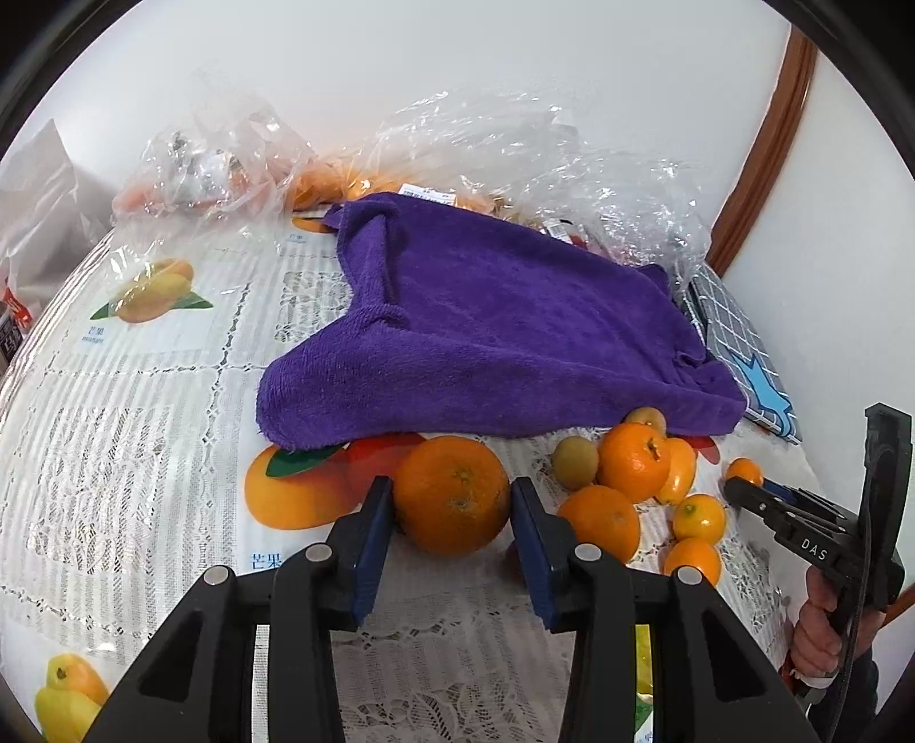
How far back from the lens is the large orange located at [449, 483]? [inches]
That's 4.1 inches.
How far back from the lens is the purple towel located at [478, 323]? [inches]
That's 8.9 inches.
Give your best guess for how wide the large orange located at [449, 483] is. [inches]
The large orange located at [449, 483]: about 1.5 inches.
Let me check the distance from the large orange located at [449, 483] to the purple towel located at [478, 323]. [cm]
~14.3 centimetres
